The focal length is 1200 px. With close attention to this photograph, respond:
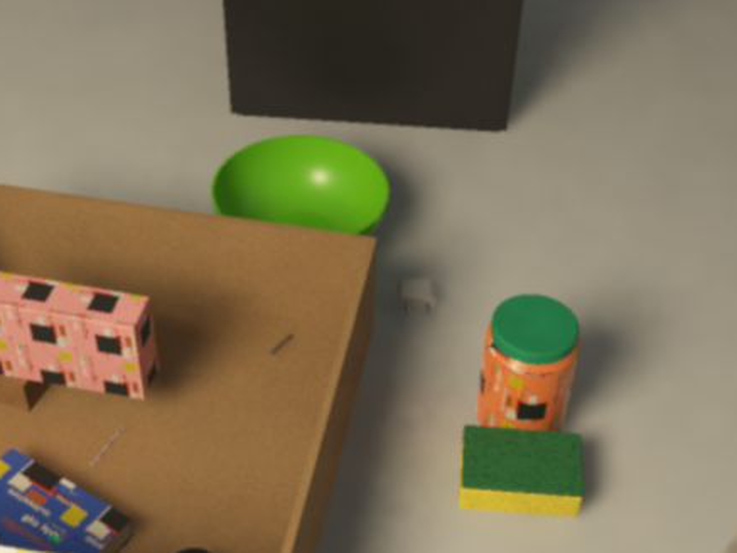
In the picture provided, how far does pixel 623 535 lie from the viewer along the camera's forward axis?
102.1cm

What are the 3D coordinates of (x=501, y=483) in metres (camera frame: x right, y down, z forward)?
(0.114, 0.178, 1.016)

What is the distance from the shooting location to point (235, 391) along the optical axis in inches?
44.49

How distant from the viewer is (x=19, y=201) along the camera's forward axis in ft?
3.810

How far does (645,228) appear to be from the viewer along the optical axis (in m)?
1.324

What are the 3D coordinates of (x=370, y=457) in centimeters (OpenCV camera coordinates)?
(0.2, 16.4, 107.9)

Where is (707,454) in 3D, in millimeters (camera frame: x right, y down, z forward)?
(315, 166, 1089)

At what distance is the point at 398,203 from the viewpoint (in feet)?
4.408

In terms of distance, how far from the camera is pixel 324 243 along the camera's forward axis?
112.6 cm

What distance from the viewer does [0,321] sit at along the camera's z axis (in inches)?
41.04

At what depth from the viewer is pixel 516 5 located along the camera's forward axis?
4.374ft

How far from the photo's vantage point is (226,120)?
144.7cm
